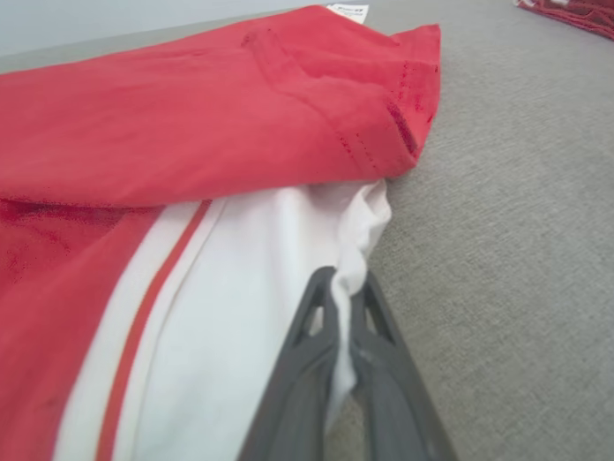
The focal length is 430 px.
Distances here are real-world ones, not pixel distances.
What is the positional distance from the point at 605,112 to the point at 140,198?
0.277 meters

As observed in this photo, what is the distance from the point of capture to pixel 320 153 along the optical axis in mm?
162

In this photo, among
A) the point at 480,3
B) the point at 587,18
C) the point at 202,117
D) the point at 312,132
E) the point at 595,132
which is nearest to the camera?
the point at 312,132

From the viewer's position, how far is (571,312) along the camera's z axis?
0.151m

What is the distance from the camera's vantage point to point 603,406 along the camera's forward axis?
0.128 m

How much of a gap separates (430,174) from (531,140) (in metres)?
0.074

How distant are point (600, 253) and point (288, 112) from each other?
0.474 feet

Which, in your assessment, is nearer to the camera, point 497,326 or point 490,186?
point 497,326

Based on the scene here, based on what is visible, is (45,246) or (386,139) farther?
(386,139)

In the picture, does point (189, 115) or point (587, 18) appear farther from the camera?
point (587, 18)

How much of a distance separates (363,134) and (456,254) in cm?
5.9

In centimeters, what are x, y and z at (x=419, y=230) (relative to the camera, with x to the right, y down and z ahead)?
(4.5, 0.0, 17.1)

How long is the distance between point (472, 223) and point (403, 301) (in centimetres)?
5.4

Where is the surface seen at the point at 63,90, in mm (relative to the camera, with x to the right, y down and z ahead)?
(-113, -65, 205)

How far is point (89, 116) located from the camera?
0.624 ft

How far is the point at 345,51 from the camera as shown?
26.1 cm

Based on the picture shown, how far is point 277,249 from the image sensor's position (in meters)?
0.143

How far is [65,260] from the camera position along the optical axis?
0.467ft

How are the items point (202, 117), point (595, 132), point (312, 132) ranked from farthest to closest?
point (595, 132), point (202, 117), point (312, 132)

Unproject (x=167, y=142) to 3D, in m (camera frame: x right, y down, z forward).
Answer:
(-0.054, -0.034, 0.171)

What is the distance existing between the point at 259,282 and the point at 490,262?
0.091 meters

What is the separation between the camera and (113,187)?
150 mm

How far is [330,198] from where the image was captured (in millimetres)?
168
